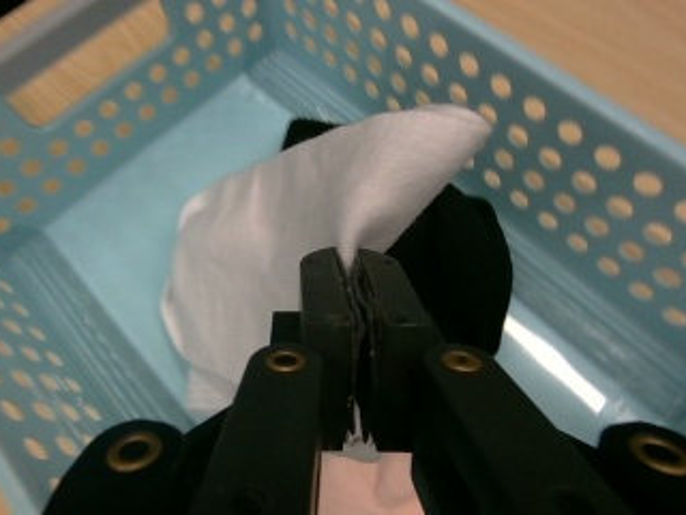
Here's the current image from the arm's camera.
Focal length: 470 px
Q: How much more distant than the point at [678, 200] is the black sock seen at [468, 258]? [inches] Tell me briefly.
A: 1.5 inches more distance.
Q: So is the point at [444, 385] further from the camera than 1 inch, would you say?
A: yes
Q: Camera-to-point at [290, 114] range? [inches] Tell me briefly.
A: 10.1 inches, roughly.
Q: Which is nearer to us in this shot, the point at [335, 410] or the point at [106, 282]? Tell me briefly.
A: The point at [335, 410] is closest.
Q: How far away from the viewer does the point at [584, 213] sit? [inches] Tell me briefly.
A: I'd estimate 7.5 inches.
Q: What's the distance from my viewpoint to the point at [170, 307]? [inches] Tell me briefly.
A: Estimated at 8.2 inches.
